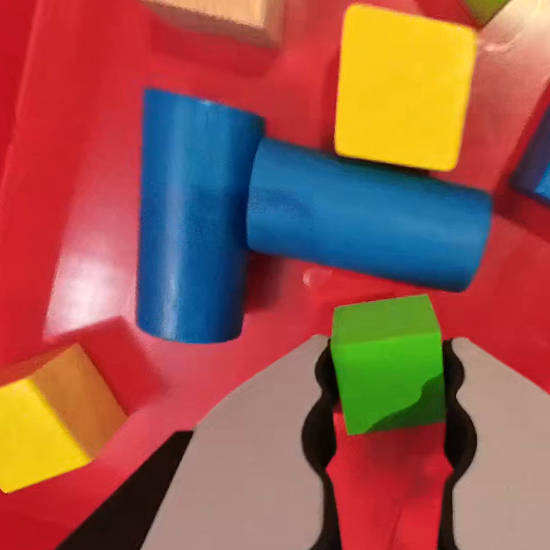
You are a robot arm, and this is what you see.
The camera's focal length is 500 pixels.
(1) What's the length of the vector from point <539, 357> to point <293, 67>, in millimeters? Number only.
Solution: 117
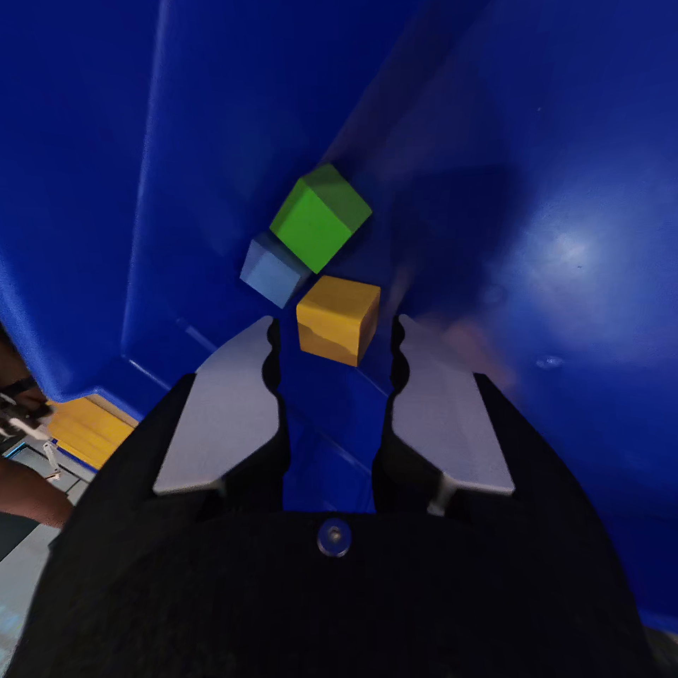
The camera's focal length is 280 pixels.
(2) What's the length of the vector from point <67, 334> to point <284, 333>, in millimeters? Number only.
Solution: 95
